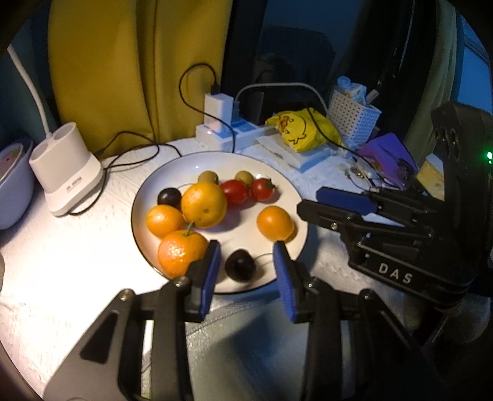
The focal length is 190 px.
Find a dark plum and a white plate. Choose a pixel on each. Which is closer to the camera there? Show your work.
Dark plum: at (239, 264), depth: about 14.0 cm
White plate: at (173, 173), depth: about 21.1 cm
Depths: 14.0 < 21.1
Closer: dark plum
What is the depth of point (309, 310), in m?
0.063
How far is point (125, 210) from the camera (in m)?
0.188
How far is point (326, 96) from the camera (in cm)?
51.1
